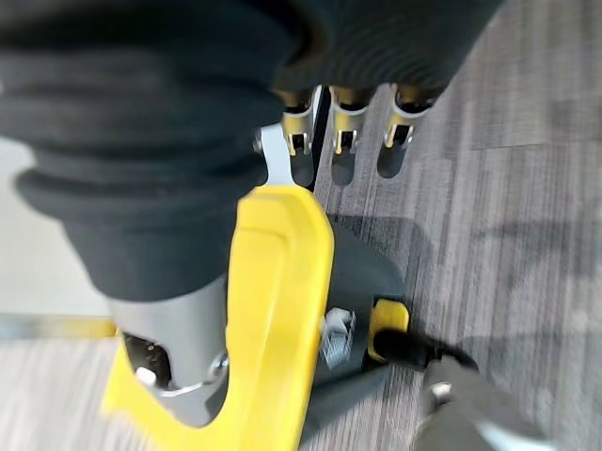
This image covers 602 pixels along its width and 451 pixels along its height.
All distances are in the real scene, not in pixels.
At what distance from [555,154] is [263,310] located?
0.600 meters

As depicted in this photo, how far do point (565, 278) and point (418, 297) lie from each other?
234 millimetres

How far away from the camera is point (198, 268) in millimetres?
69

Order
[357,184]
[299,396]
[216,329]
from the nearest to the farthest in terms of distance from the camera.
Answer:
[216,329] < [299,396] < [357,184]

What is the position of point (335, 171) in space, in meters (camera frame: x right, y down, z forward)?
(0.026, -0.039, 0.164)

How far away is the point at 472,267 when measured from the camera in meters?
0.563

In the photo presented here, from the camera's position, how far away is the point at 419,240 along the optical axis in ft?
2.035

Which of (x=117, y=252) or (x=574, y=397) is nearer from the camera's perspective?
(x=117, y=252)

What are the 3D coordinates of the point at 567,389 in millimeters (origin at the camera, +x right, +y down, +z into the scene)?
(440, 236, 457)

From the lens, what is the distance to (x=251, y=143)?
2.60 inches

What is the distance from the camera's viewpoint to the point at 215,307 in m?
0.082

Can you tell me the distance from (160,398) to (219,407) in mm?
24

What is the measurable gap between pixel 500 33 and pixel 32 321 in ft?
3.209

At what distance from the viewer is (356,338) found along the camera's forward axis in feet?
1.562

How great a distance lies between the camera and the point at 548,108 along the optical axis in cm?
54.5

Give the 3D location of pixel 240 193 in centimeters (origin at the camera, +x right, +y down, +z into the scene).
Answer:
(-1.1, -1.1, 6.8)

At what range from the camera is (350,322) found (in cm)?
43.6

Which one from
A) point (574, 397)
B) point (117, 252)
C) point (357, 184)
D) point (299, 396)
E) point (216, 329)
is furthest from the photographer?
point (357, 184)

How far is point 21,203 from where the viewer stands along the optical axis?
34.8cm

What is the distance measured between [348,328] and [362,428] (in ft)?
1.021

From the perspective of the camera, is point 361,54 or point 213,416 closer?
point 361,54

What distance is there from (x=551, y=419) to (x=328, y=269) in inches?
19.07

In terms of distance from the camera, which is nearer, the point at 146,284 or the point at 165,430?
the point at 146,284
